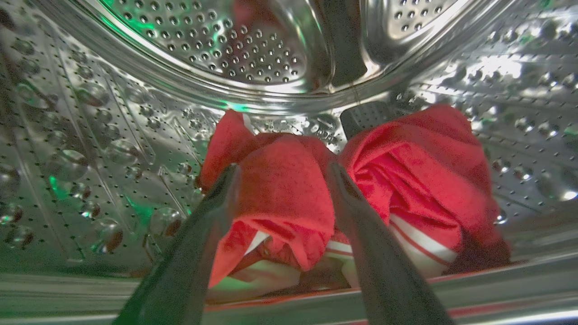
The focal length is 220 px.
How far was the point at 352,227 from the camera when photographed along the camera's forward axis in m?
0.075

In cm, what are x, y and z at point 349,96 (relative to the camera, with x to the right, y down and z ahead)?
(9.6, -9.2, 34.5)

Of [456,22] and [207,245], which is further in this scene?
[456,22]

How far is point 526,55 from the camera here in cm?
23.8

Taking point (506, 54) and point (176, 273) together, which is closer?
point (176, 273)

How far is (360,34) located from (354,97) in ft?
0.283

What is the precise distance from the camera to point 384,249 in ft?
0.206

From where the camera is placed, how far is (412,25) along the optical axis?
28.8 cm

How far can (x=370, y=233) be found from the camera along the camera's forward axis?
68 millimetres

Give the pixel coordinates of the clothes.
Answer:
[279,198]

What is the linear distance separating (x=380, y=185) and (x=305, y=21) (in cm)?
22.4

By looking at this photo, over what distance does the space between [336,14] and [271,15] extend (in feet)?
0.265

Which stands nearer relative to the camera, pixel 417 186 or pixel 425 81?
pixel 417 186

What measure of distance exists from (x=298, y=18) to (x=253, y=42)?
0.216 feet

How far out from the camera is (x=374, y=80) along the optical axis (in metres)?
0.344

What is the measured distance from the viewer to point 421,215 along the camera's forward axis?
169mm

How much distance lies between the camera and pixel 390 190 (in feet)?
0.591

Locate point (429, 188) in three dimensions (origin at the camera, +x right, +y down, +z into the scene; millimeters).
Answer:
(108, 24, 169)
